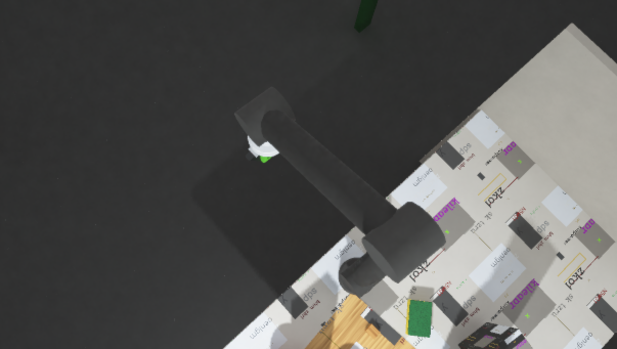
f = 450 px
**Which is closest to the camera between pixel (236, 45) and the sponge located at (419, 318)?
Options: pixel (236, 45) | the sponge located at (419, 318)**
the sponge located at (419, 318)

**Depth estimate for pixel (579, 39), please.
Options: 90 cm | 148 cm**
90 cm

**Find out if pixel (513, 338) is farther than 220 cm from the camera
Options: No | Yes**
No

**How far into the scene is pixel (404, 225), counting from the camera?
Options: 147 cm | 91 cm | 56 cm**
56 cm

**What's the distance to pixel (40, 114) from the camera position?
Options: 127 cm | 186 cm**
186 cm

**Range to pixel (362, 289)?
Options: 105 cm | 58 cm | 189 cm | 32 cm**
105 cm

